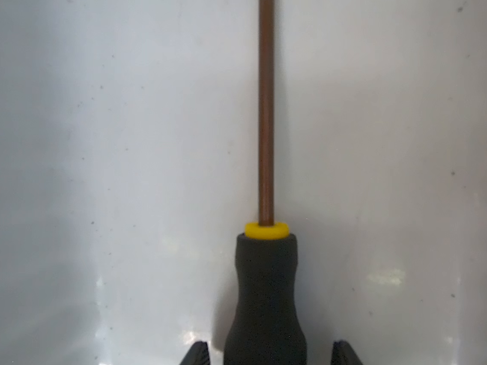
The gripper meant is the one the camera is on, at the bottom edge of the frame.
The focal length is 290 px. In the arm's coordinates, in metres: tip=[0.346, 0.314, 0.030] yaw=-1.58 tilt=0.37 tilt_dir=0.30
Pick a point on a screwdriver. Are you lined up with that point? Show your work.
Screwdriver: at (266, 298)
Spot straight below the gripper: (274, 357)
Offset right in the image: about -0.001 m
Offset up in the image: about 0.022 m
Image right, in the arm's axes = (cos(yaw), sin(yaw)) = (cos(-1.58), sin(-1.58)) = (-0.009, -1.000)
Image up, in the arm's axes = (-sin(yaw), cos(yaw)) = (1.000, -0.009)
Move = offset right * image right + offset up * image up = -0.001 * (-0.009, -1.000) + 0.022 * (1.000, -0.009) = (0.022, 0.001) m
Goal = tip + move = (0.346, 0.314) + (0.022, 0.001) = (0.368, 0.315) m
Length of the move = sqrt(0.022^2 + 0.001^2) = 0.022 m
Lined up (within 0.02 m)? 0.022 >= 0.02, so no
